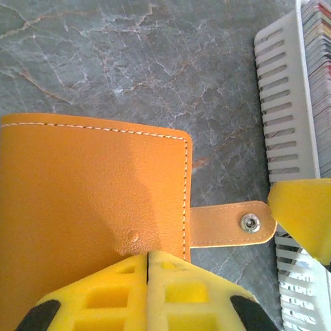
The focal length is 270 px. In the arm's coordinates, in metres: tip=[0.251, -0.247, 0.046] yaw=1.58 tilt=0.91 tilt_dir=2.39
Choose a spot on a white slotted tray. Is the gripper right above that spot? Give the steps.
White slotted tray: at (283, 103)
Going straight down, the gripper lands at: (99, 254)
Gap right in the picture ≈ 0.138 m
Gap up in the picture ≈ 0.097 m
Picture right, in the arm's axes = (cos(yaw), sin(yaw)) = (cos(1.58), sin(1.58)) = (-0.009, 1.000)
Picture up, in the arm's axes = (-sin(yaw), cos(yaw)) = (-1.000, -0.009)
Move = gap right × picture right + gap up × picture up = 0.138 × (-0.009, 1.000) + 0.097 × (-1.000, -0.009) = (-0.098, 0.137) m
New position = tip + move = (0.251, -0.247) + (-0.098, 0.137) = (0.153, -0.110) m
Distance to move = √((-0.098)² + 0.137²) = 0.168 m
Lined up (within 0.02 m)? 0.168 ≥ 0.02, so no
